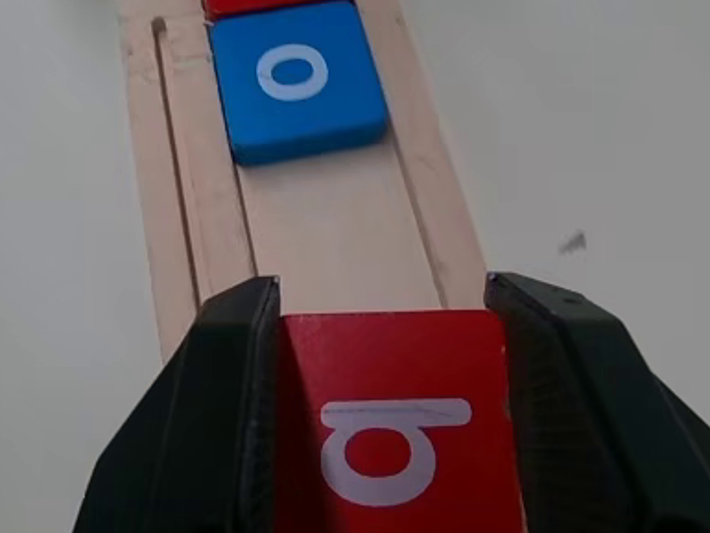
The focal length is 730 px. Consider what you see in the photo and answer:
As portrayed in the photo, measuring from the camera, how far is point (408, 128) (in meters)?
0.138

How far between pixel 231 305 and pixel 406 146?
0.192 feet

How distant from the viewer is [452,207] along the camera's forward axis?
13.4 centimetres

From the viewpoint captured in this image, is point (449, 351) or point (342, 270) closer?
point (449, 351)

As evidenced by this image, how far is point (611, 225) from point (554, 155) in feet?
0.057

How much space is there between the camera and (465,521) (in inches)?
3.53

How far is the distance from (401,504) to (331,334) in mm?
22

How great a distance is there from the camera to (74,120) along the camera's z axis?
0.459ft

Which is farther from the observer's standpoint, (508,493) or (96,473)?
(508,493)

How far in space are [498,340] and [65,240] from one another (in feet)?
0.270

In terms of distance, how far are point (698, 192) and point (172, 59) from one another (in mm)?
106

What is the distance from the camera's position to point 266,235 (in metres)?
0.129

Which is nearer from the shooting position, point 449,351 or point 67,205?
point 449,351

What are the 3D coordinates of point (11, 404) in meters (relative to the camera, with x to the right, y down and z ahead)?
(-0.059, 0.024, 0.122)

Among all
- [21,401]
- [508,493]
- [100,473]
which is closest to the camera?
[100,473]

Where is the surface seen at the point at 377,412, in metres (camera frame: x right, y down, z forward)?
(0.003, 0.018, 0.091)

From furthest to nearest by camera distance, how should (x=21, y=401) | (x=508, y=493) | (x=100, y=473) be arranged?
(x=21, y=401) → (x=508, y=493) → (x=100, y=473)

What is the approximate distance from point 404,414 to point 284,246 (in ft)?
0.155

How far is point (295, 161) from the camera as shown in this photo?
0.134 meters

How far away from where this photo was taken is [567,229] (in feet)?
0.457

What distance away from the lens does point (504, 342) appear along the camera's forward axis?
0.095 meters

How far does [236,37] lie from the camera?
0.447ft

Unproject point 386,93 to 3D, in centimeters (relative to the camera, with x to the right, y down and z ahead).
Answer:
(0.6, -3.3, 13.9)
